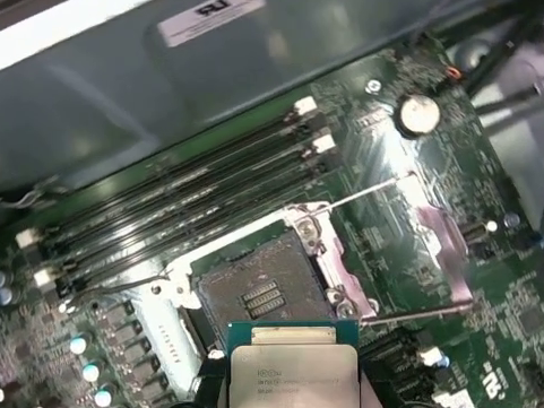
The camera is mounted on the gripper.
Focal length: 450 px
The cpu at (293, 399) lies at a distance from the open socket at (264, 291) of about 0.09 m.
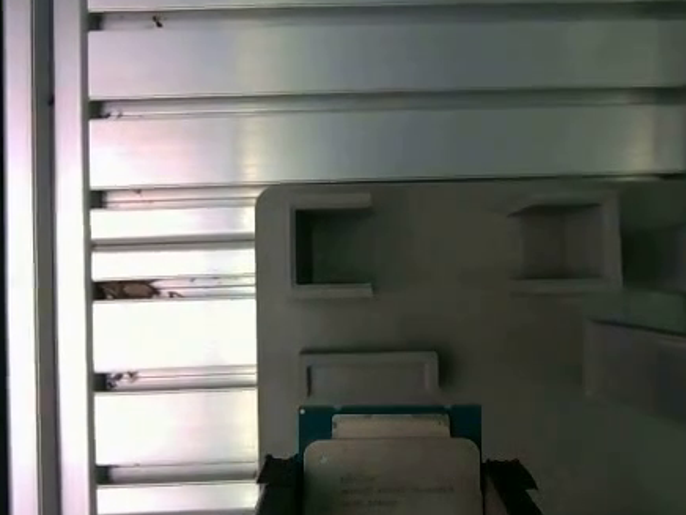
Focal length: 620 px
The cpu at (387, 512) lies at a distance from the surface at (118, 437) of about 0.17 m.
